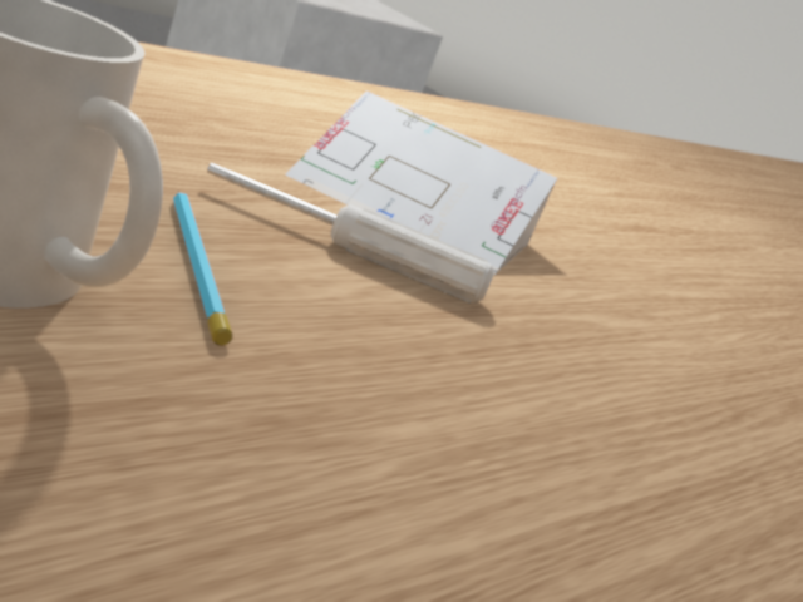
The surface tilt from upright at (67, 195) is 0°.
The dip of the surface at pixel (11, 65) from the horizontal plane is 90°.
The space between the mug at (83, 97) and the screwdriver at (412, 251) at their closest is 12cm.
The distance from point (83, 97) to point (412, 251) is 20cm.
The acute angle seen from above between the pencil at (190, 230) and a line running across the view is 71°.
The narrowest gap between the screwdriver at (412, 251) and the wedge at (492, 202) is 4cm.
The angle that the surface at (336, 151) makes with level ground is 28°.
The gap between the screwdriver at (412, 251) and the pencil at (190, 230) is 3cm.
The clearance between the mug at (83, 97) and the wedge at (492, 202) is 20cm.
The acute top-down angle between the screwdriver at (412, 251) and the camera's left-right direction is 11°.
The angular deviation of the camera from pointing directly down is 69°.
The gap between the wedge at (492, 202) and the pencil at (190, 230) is 10cm.
